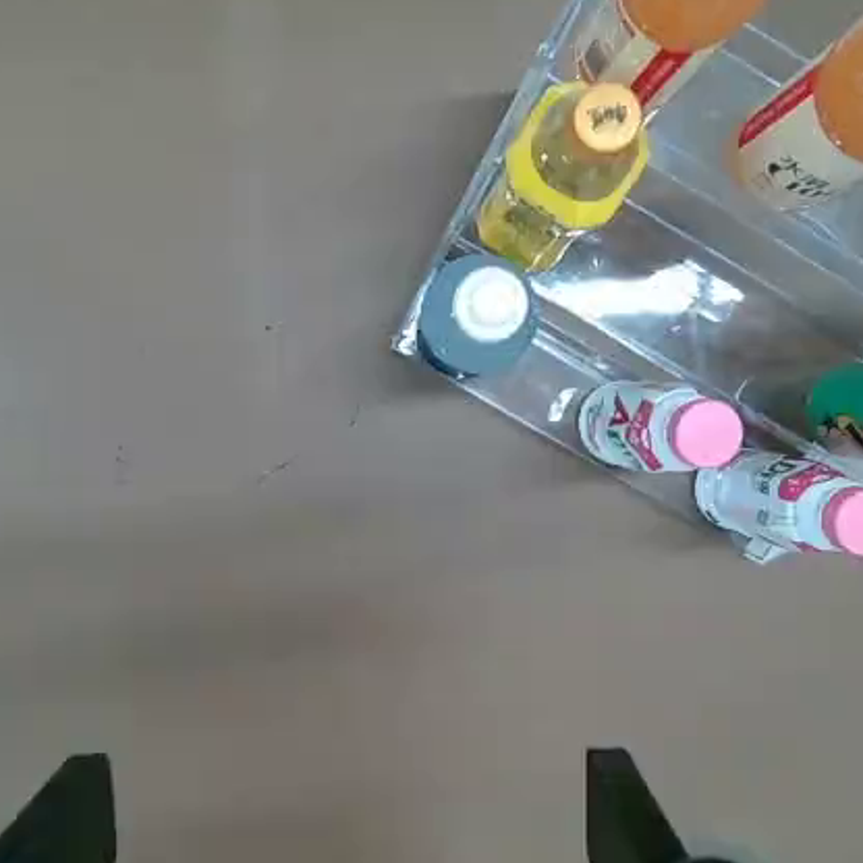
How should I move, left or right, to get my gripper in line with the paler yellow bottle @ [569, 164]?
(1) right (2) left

1

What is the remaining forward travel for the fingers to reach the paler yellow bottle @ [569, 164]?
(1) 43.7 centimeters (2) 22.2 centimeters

2

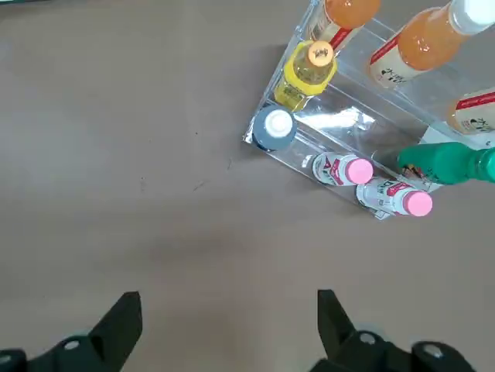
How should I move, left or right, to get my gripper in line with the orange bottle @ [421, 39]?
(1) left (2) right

2

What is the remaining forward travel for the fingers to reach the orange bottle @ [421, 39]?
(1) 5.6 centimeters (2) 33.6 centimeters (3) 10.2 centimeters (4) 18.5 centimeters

4

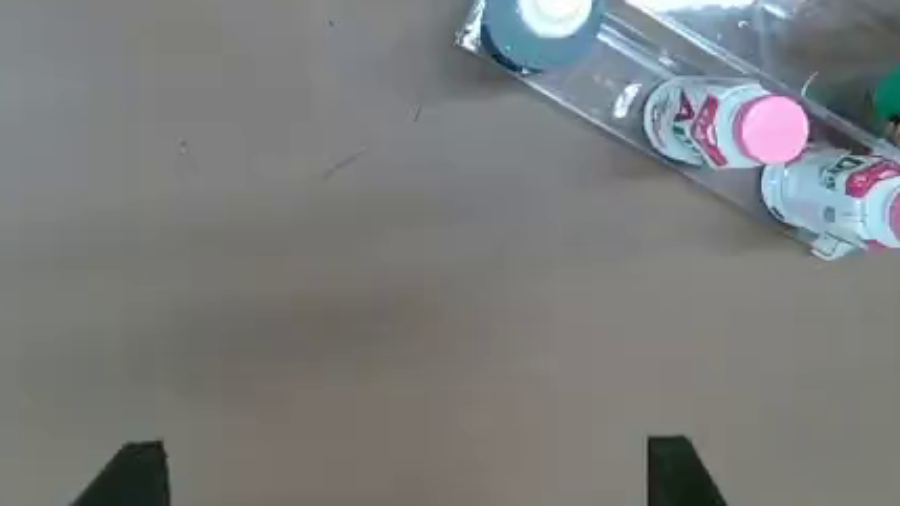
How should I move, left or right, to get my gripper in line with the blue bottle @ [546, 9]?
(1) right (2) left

1

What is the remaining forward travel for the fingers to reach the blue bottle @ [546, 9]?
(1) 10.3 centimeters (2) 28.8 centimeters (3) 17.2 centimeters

2

